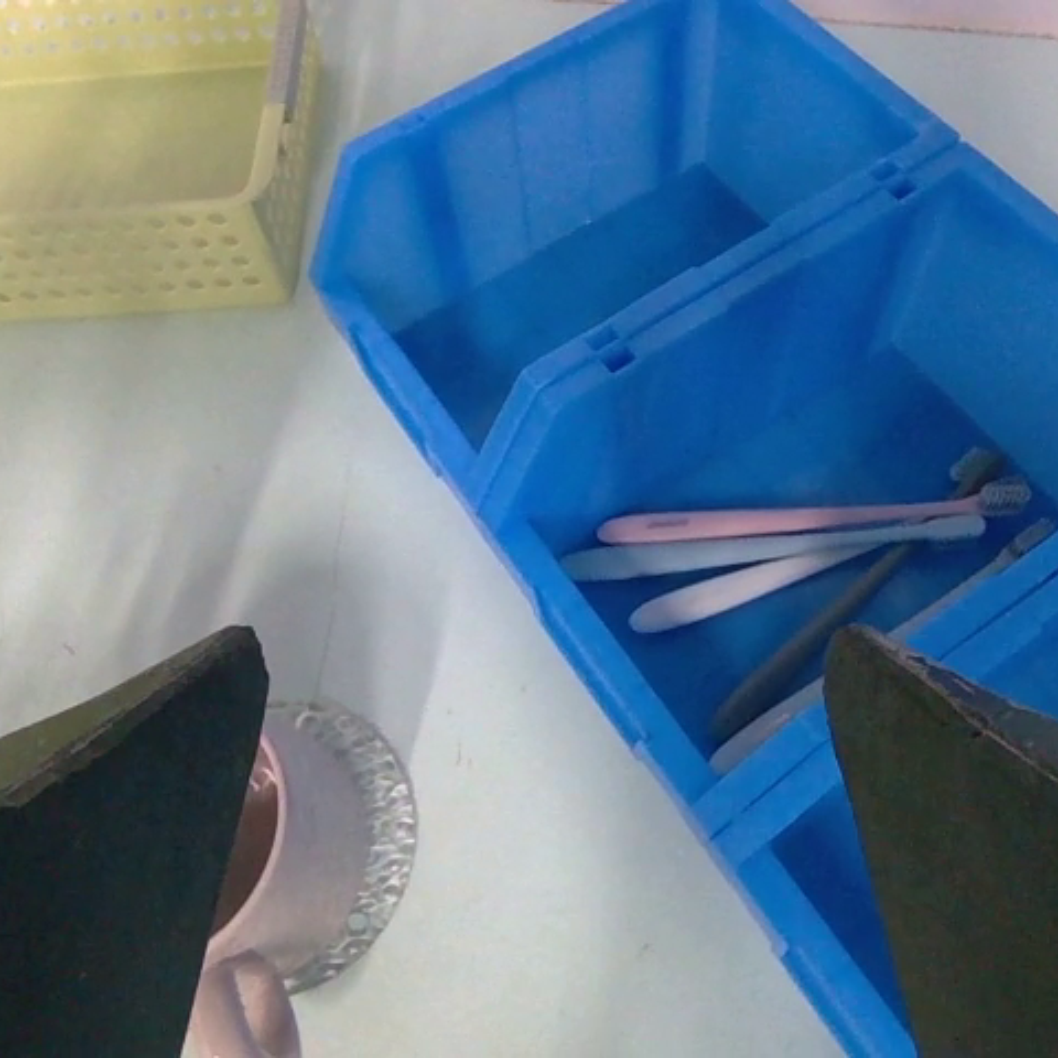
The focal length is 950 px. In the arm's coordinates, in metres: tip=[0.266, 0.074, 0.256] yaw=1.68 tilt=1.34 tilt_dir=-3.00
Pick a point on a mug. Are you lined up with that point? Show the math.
Mug: at (305, 843)
Going straight down, the gripper lands at: (612, 854)
Offset right in the picture: about -0.098 m
Offset up in the picture: about -0.005 m
Picture right, in the arm's axes = (cos(yaw), sin(yaw)) = (cos(1.68), sin(1.68)) = (-0.109, 0.994)
Picture up, in the arm's axes = (-sin(yaw), cos(yaw)) = (-0.994, -0.109)
Move = offset right * picture right + offset up * picture up = -0.098 * (-0.109, 0.994) + (-0.005) * (-0.994, -0.109) = (0.016, -0.097) m
Goal = tip + move = (0.266, 0.074) + (0.016, -0.097) = (0.282, -0.023) m
Length of the move = sqrt(0.016^2 + (-0.097)^2) = 0.098 m
Lined up (within 0.02 m)? 0.098 >= 0.02, so no
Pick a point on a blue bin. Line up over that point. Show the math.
Blue bin: at (538, 208)
Going straight down, the gripper lands at: (612, 854)
Offset right in the picture: about -0.027 m
Offset up in the picture: about 0.306 m
Picture right, in the arm's axes = (cos(yaw), sin(yaw)) = (cos(1.68), sin(1.68)) = (-0.109, 0.994)
Picture up, in the arm's axes = (-sin(yaw), cos(yaw)) = (-0.994, -0.109)
Move = offset right * picture right + offset up * picture up = -0.027 * (-0.109, 0.994) + 0.306 * (-0.994, -0.109) = (-0.301, -0.060) m
Goal = tip + move = (0.266, 0.074) + (-0.301, -0.060) = (-0.035, 0.014) m
Length of the move = sqrt((-0.301)^2 + (-0.060)^2) = 0.307 m
Lined up before moving (within 0.02 m)? 0.307 >= 0.02, so no
